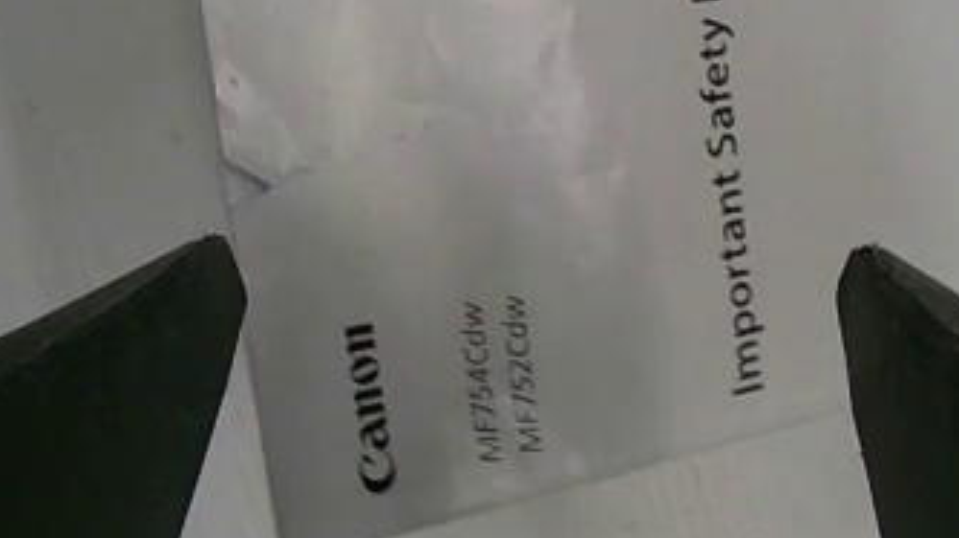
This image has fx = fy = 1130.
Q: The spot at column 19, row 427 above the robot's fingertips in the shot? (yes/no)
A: no
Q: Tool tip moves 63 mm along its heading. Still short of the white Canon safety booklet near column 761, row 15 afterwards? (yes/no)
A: yes
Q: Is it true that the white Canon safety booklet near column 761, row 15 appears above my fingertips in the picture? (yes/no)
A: yes
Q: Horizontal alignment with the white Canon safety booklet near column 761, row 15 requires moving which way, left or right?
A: right
